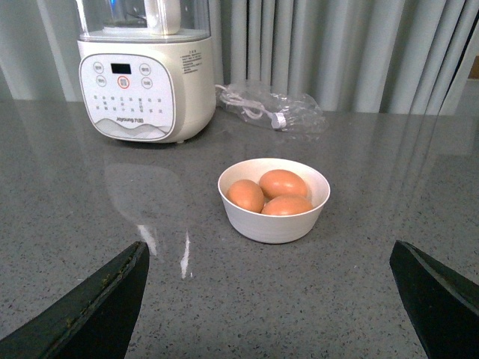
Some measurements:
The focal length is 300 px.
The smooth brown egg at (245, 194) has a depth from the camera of 31.2 cm.
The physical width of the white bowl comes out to 10.6 cm.
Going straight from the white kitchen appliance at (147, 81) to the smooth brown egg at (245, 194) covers 24.4 cm.
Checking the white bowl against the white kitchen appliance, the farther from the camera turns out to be the white kitchen appliance.
